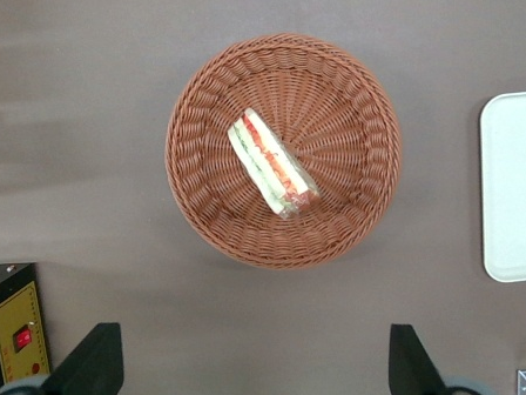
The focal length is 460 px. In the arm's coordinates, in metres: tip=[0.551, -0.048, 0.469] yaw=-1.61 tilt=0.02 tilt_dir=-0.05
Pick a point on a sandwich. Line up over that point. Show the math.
Sandwich: pixel (288, 189)
Going straight down, the gripper lands at: (280, 186)
Gap right in the picture ≈ 0.008 m
Gap up in the picture ≈ -0.004 m
Picture right, in the arm's axes = (cos(yaw), sin(yaw)) = (cos(-1.61), sin(-1.61)) = (-0.039, -0.999)
Picture up, in the arm's axes = (-sin(yaw), cos(yaw)) = (0.999, -0.039)
Move = gap right × picture right + gap up × picture up = 0.008 × (-0.039, -0.999) + (-0.004) × (0.999, -0.039) = (-0.004, -0.008) m
New position = tip + move = (0.551, -0.048) + (-0.004, -0.008) = (0.547, -0.056) m
Length of the move = √((-0.004)² + (-0.008)²) = 0.009 m
Already lined up (within 0.02 m)? 0.009 < 0.02, so yes
